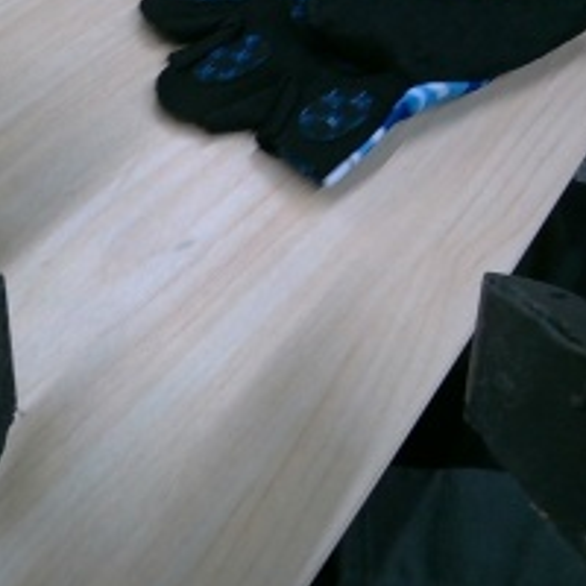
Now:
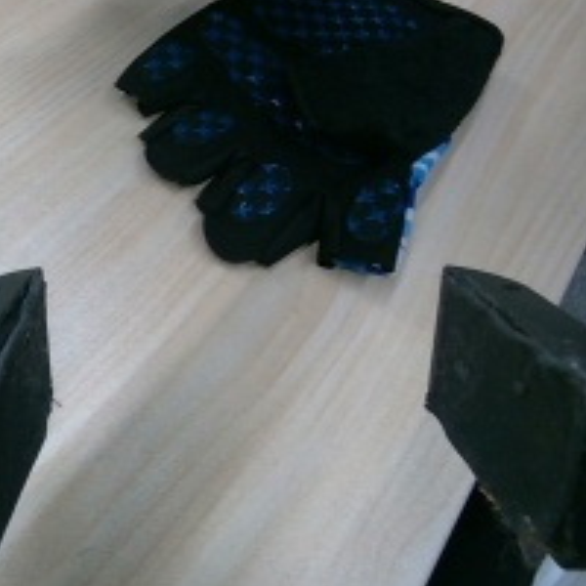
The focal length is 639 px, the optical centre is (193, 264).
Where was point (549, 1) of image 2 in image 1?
out of view
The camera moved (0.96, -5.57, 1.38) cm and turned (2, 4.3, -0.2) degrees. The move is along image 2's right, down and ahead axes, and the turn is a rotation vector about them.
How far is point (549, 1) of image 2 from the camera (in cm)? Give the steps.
In image 1: out of view, so can't triangulate
Estimated depth ≈ 25.2 cm
